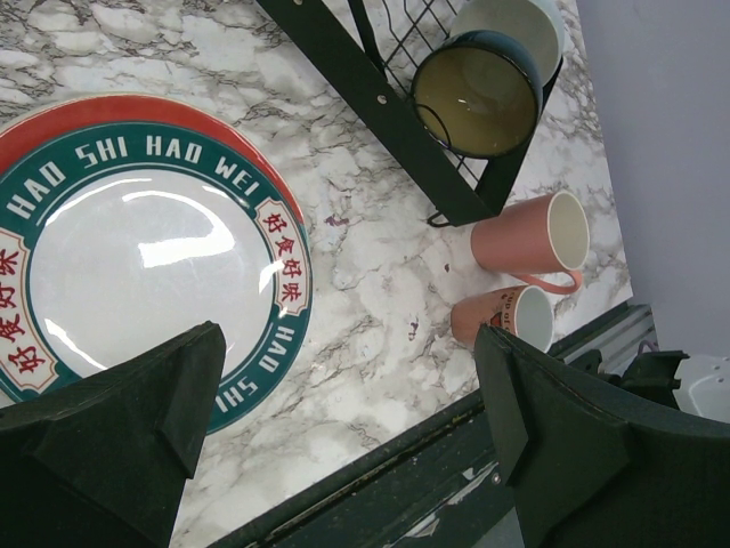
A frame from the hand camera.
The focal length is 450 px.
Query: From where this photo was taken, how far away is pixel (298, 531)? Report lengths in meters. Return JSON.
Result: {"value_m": 0.354}
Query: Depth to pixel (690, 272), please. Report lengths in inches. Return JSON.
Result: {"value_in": 28.7}
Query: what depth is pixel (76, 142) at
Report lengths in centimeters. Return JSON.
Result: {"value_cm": 25.4}
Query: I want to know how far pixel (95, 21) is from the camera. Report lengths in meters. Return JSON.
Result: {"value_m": 0.295}
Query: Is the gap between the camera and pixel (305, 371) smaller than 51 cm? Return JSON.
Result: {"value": true}
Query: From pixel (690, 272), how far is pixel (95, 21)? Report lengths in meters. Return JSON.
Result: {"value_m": 0.849}
